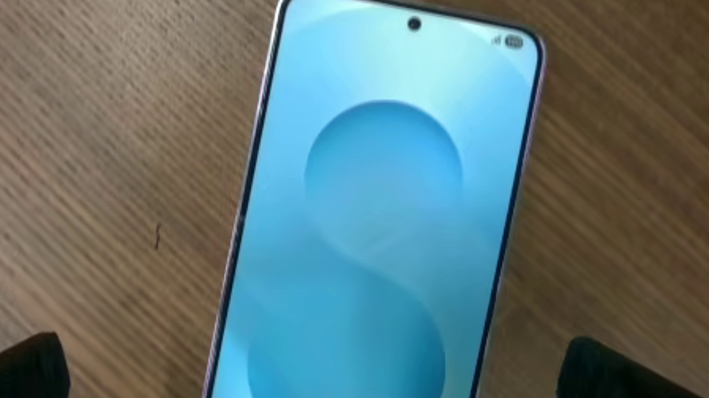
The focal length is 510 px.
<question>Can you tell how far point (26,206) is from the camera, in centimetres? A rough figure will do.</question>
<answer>Roughly 13 cm.</answer>
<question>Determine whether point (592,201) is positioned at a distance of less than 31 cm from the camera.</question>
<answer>Yes</answer>
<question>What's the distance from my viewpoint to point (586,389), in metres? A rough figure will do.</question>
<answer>Point (586,389) sits about 0.09 m away.</answer>
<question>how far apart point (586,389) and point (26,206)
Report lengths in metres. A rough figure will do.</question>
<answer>About 0.14 m.</answer>
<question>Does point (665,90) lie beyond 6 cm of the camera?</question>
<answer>Yes</answer>
